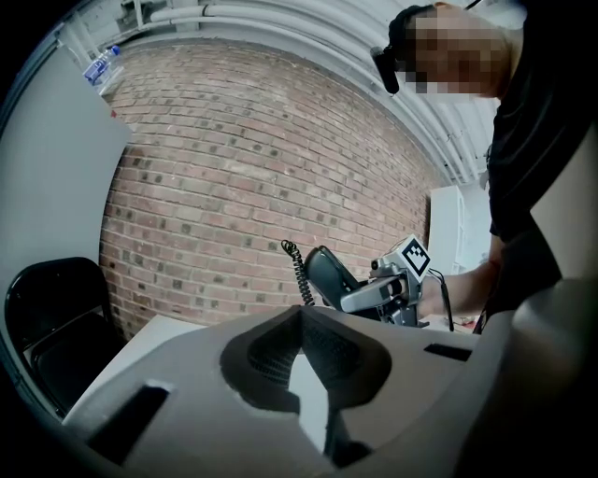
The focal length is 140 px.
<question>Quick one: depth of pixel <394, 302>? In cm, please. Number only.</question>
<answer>19.3</answer>
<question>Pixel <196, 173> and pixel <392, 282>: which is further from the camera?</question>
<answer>pixel <196, 173></answer>
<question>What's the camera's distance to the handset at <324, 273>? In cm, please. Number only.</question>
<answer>21.1</answer>
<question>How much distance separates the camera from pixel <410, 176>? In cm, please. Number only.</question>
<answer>98.0</answer>
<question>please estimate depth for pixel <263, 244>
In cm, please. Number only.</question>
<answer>59.0</answer>
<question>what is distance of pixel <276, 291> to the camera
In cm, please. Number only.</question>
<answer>61.4</answer>
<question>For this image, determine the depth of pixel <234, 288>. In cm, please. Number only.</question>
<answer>55.2</answer>
